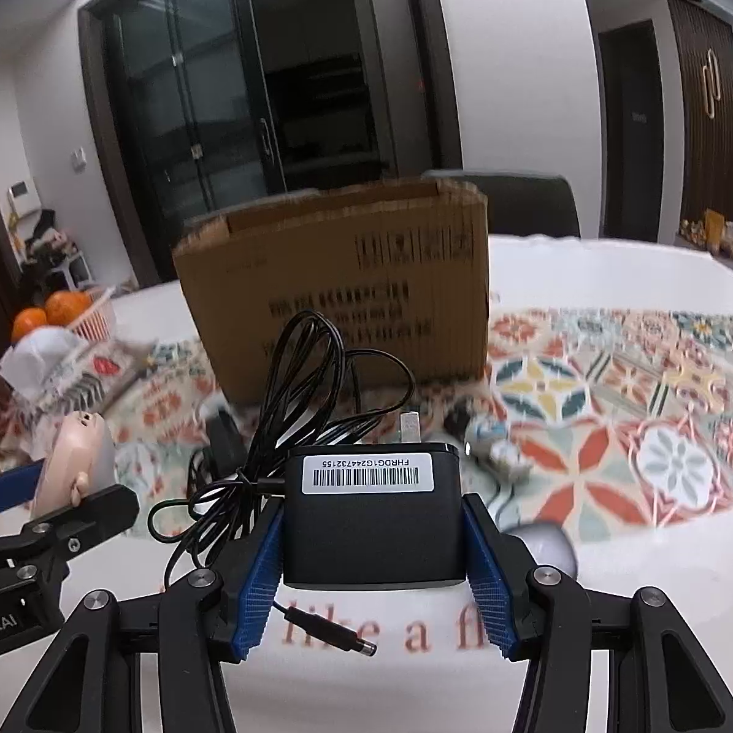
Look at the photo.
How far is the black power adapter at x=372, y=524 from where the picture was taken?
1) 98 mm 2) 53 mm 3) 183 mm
1
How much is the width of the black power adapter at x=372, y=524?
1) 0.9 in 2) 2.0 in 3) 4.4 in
2
